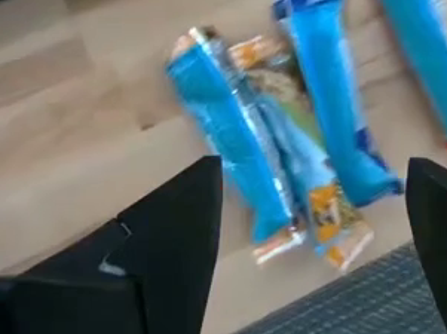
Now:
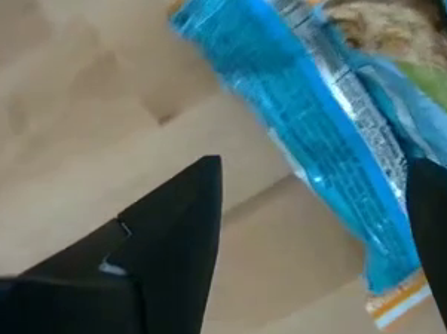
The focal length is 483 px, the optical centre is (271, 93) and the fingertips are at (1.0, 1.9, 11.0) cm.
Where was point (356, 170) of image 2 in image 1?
[253, 162]
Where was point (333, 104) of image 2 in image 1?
[244, 123]
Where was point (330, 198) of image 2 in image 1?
[237, 178]
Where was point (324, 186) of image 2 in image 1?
[234, 170]
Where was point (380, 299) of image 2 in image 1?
[263, 247]
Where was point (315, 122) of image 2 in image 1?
[233, 132]
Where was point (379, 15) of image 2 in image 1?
[271, 77]
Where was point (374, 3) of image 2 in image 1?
[269, 71]
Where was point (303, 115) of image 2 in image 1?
[227, 127]
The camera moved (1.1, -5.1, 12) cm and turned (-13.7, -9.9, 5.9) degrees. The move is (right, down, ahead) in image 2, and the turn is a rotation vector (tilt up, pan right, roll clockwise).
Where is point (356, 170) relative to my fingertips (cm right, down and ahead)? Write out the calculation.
In image 1: (253, 162)
Lens distortion: small
Without the rotation = (253, 162) rotated by (13.7, 9.9, -5.9) degrees = (338, 43)
Parallax in y = 43 - 170 = -127 px
Pixels from centre = 43 - 93 = -50 px
Depth = (focal length * move down - pixels from centre * move ahead) / parallax = (483 * (-5.1) - (-50) * 12) / (-127) = (-2463.3 - (-600)) / (-127) = -1863.3 / (-127) = 14.7 cm
Right of the camera = (x - centre x) * depth / focal length = (356 - 271) * 14.7 / 483 = 2.6 cm
Down from the camera = (y - centre y) * depth / focal length = (170 - 93) * 14.7 / 483 = 2.3 cm
From the fingertips = (right, down, depth) - fingertips = (2.6, 2.3, 14.7) - (1.0, 1.9, 11.0) = (1.6, 0.4, 3.7) cm
Would the fingertips close on that exact spot? no
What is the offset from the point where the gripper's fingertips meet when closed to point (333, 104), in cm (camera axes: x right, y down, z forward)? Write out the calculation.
In image 1: (244, 123)
Lens distortion: small
Without the rotation = (244, 123) rotated by (13.7, 9.9, -5.9) degrees = (325, 5)
Parallax in y = 5 - 104 = -99 px
Pixels from centre = 5 - 93 = -88 px
Depth = (focal length * move down - pixels from centre * move ahead) / parallax = (483 * (-5.1) - (-88) * 12) / (-99) = (-2463.3 - (-1056)) / (-99) = -1407.3 / (-99) = 14.2 cm
Right of the camera = (x - centre x) * depth / focal length = (333 - 271) * 14.2 / 483 = 1.8 cm
Down from the camera = (y - centre y) * depth / focal length = (104 - 93) * 14.2 / 483 = 0.3 cm
From the fingertips = (right, down, depth) - fingertips = (1.8, 0.3, 14.2) - (1.0, 1.9, 11.0) = (0.8, -1.6, 3.2) cm
Would the fingertips close on that exact spot? no
